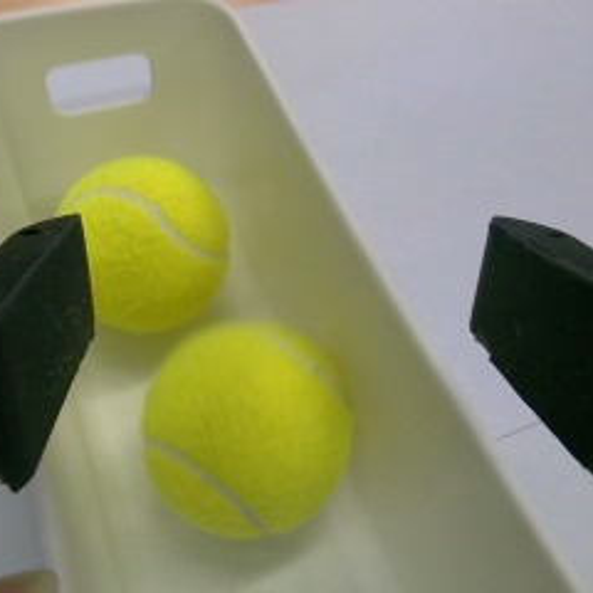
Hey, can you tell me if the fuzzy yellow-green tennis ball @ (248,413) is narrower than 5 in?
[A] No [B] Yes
B
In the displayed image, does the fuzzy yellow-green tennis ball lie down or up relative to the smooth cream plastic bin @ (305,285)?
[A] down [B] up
A
